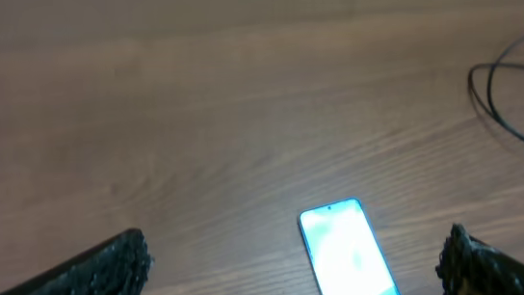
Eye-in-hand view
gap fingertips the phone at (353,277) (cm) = 25.2
